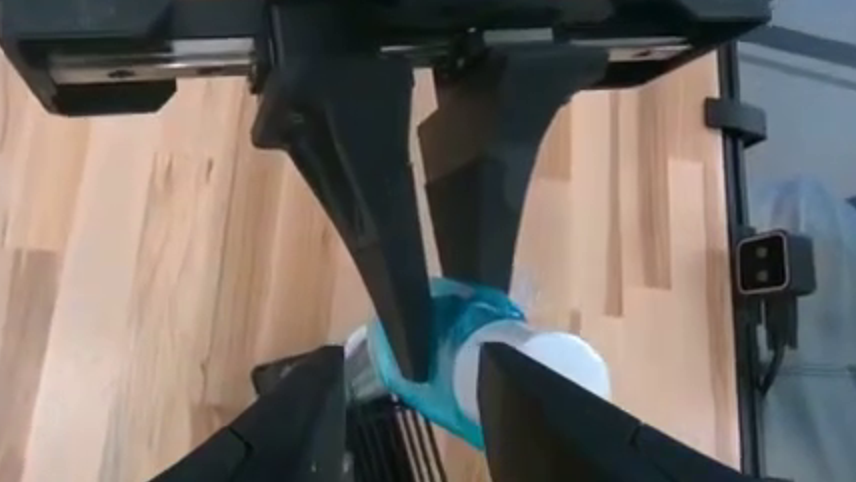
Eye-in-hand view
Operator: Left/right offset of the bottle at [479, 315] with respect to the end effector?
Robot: Right: 1.5 cm
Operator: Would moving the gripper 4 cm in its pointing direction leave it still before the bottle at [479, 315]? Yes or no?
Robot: No
